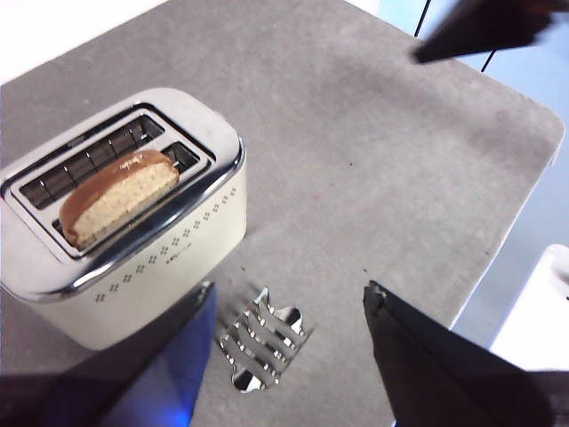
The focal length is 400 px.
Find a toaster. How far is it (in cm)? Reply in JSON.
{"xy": [100, 293], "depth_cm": 35.3}
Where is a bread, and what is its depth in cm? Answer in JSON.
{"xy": [113, 195], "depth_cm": 32.4}
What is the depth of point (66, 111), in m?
0.659
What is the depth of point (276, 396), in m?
0.461
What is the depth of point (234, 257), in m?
0.550
